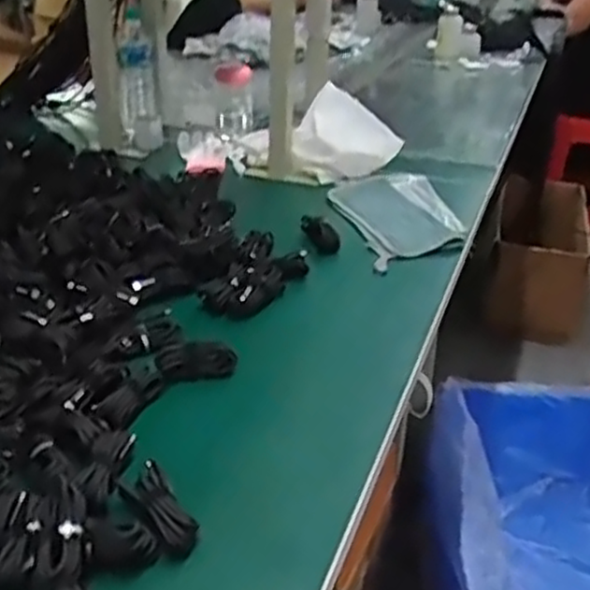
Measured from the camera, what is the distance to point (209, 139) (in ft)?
4.489

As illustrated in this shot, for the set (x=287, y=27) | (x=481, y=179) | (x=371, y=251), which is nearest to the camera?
(x=371, y=251)

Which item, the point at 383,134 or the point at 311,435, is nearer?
the point at 311,435

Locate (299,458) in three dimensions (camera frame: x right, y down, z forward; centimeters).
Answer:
(0.4, 14.6, 67.4)

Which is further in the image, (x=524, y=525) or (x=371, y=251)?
(x=524, y=525)

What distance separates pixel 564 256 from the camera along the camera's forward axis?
2.158 m

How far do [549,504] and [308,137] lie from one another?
0.986 m

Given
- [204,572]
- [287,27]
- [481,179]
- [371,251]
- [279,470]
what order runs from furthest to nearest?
1. [481,179]
2. [287,27]
3. [371,251]
4. [279,470]
5. [204,572]

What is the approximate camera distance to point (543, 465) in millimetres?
1659

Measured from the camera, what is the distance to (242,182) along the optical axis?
122.2cm

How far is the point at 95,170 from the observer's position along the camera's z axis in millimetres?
1101

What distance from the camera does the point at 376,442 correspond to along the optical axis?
0.662 meters

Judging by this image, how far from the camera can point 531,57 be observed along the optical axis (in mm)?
2555

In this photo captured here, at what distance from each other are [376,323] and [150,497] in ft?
1.190

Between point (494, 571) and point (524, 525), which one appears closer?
point (494, 571)

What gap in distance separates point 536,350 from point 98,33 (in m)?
1.627

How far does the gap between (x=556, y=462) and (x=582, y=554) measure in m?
0.203

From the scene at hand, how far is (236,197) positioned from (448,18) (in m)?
1.449

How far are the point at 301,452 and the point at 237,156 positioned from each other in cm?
73.4

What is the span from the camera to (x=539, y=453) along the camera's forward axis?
1.639m

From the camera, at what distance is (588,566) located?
147.5 cm

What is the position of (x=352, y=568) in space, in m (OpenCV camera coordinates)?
(0.091, 0.434, 1.206)

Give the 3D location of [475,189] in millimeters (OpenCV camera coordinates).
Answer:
(296, -174, 1223)
